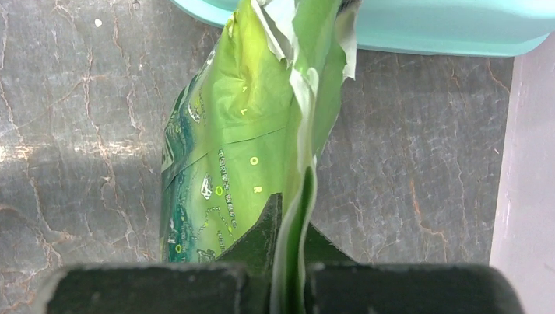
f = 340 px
Question: Need to know how much deeper the spot at pixel (333, 211) is than the spot at pixel (405, 33). (in millimeters)
Answer: 127

Question: What depth does the camera see the spot at pixel (95, 182) at in millimeters?
Answer: 358

Question: Say the depth of the spot at pixel (7, 85). (in millimeters)
Answer: 328

